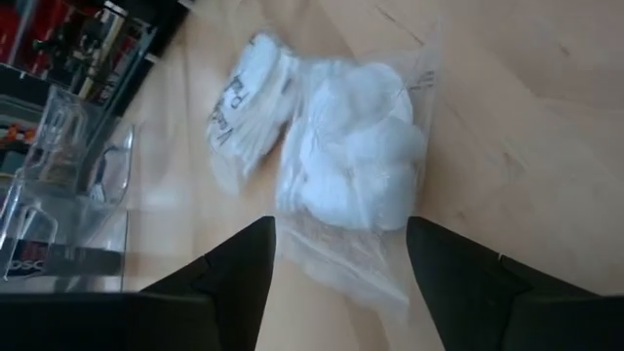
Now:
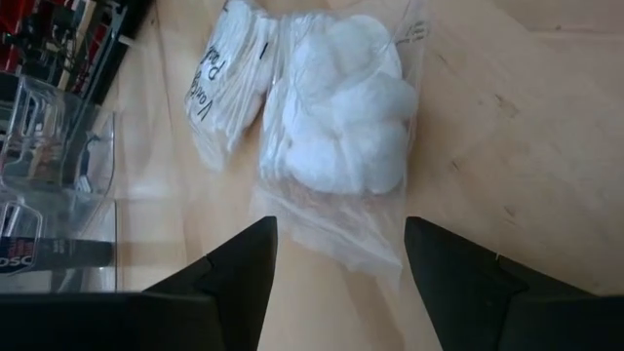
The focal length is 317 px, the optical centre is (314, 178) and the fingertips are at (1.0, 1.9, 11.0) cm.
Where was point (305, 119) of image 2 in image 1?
[321, 156]
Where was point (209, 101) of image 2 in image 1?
[229, 128]
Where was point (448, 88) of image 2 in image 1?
[456, 137]
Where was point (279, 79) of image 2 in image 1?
[298, 118]
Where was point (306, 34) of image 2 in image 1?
[325, 78]
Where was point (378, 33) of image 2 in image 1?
[392, 80]
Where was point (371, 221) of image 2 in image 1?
[379, 256]
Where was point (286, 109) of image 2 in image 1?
[303, 145]
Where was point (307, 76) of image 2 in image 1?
[324, 117]
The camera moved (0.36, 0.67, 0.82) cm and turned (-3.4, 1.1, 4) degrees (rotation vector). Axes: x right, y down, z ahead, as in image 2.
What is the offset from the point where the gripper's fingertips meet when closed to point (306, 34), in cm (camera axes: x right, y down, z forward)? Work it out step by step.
Same point in image 1: (325, 78)
Lens distortion: small
With the camera's turn undone = (325, 78) rotated by (3.4, -1.1, -4) degrees = (311, 57)
Shift in y = 57 - 34 = 23 px
Pixels from centre = 57 - 178 = -121 px
Depth = (focal length · move down - pixels from centre · move ahead) / shift = (317 · 0.67 - (-121) · 0.82) / 23 = (212.39 - (-99.22)) / 23 = 311.61 / 23 = 13.5 cm
Right of the camera = (x - centre x) · depth / focal length = (306 - 314) · 13.5 / 317 = -0.3 cm
Down from the camera = (y - centre y) · depth / focal length = (34 - 178) · 13.5 / 317 = -6.1 cm
Offset = (right, down, depth) - fingertips = (-0.3, -6.1, 13.5) - (1.0, 1.9, 11.0) = (-1.3, -8.0, 2.5) cm
Between the fingers? no
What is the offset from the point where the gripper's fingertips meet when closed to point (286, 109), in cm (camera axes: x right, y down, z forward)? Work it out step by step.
Same point in image 1: (303, 145)
Lens distortion: small
With the camera's turn undone = (303, 145) rotated by (3.4, -1.1, -4) degrees = (294, 127)
Shift in y = 127 - 109 = 18 px
Pixels from centre = 127 - 178 = -51 px
Depth = (focal length · move down - pixels from centre · move ahead) / shift = (317 · 0.67 - (-51) · 0.82) / 18 = (212.39 - (-41.82)) / 18 = 254.21 / 18 = 14.1 cm
Right of the camera = (x - centre x) · depth / focal length = (286 - 314) · 14.1 / 317 = -1.2 cm
Down from the camera = (y - centre y) · depth / focal length = (109 - 178) · 14.1 / 317 = -3.1 cm
Offset = (right, down, depth) - fingertips = (-1.2, -3.1, 14.1) - (1.0, 1.9, 11.0) = (-2.2, -5.0, 3.1) cm
Between the fingers? no
